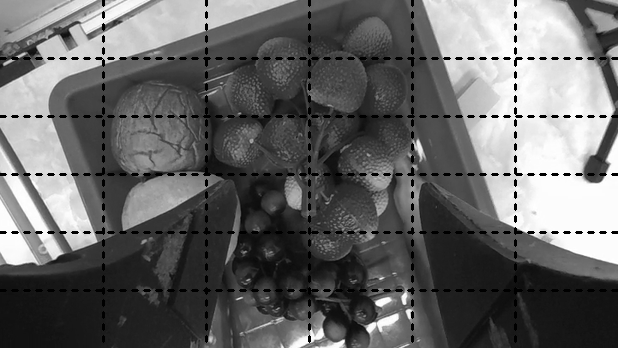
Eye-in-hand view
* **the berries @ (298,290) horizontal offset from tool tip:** Left 1.7 centimeters.
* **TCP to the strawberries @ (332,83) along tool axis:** 9.0 centimeters.
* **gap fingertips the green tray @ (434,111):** 13.5 centimeters.
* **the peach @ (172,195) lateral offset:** Left 9.1 centimeters.
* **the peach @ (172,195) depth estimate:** 21.8 centimeters.
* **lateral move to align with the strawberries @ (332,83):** Right 0.5 centimeters.
